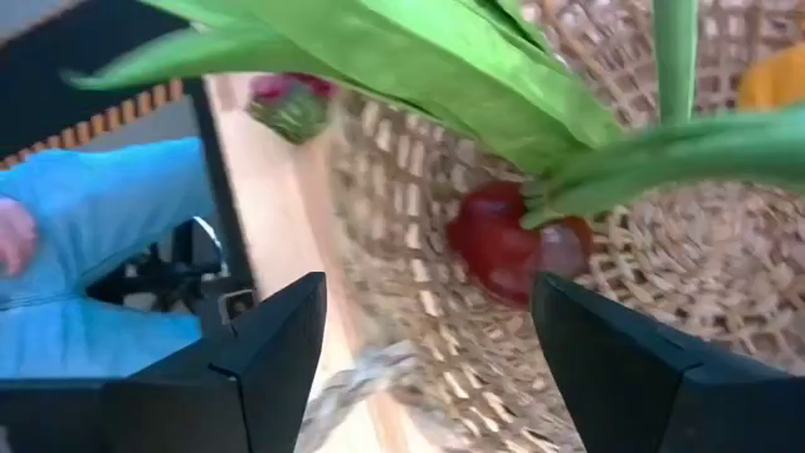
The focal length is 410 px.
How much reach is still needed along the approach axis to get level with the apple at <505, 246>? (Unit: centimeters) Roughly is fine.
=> 14
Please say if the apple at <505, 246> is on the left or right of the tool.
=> right
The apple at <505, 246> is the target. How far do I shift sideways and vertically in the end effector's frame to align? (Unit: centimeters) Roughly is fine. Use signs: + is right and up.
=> [6, -5]
